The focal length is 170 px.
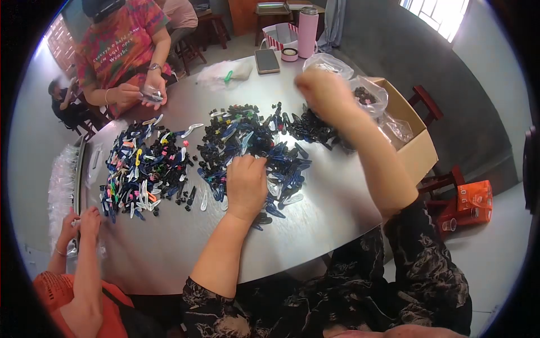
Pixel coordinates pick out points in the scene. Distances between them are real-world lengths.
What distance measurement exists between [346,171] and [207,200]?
34.1 cm

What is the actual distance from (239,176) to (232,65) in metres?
0.434

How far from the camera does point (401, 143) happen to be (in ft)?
2.030

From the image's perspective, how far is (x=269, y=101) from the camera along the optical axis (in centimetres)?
47.1

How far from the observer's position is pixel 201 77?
0.512 meters

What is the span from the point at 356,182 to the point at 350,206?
0.220 feet

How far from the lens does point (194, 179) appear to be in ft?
1.269

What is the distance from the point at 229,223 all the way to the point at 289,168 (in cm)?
17.8

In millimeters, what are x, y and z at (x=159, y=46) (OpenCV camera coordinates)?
(-463, -502, 445)

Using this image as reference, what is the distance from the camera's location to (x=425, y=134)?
1.710 feet

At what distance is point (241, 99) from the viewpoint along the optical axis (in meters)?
0.467

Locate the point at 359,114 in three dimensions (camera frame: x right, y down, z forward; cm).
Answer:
(13.0, -8.6, 23.1)

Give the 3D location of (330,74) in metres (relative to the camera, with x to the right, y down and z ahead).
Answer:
(0.086, -0.145, 0.223)

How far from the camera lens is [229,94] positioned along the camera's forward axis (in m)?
0.481

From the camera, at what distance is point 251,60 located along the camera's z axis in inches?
21.20

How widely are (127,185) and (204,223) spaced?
25.7cm

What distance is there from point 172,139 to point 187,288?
38.5 centimetres

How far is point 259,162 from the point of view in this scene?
0.339 metres
